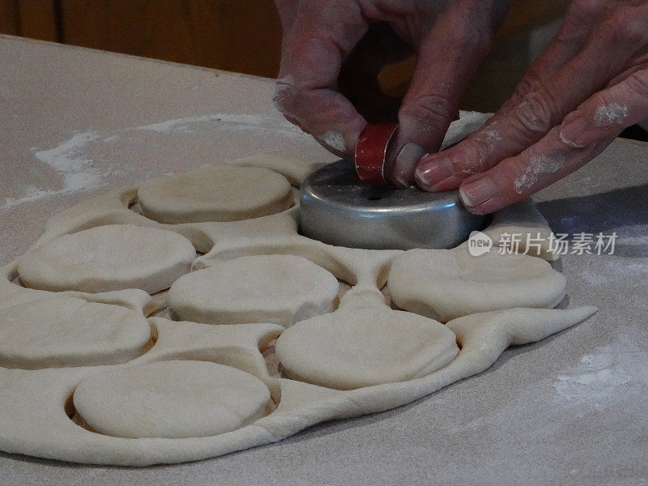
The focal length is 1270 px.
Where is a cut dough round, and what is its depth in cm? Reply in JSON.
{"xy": [171, 400], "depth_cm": 47.4}
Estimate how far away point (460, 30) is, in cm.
61.7
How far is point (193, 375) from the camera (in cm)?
48.9
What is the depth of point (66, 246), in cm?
59.0
